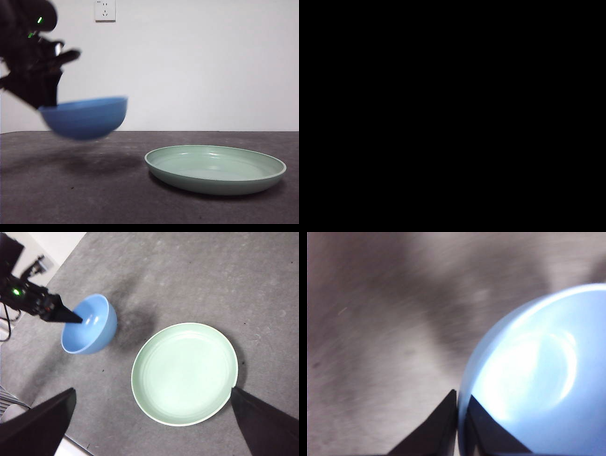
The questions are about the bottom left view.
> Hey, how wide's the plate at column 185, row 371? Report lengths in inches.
7.6 inches
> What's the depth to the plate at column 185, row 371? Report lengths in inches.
15.6 inches
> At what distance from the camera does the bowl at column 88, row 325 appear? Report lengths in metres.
0.505 metres
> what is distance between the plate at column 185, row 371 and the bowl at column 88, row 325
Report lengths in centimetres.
25.8 centimetres
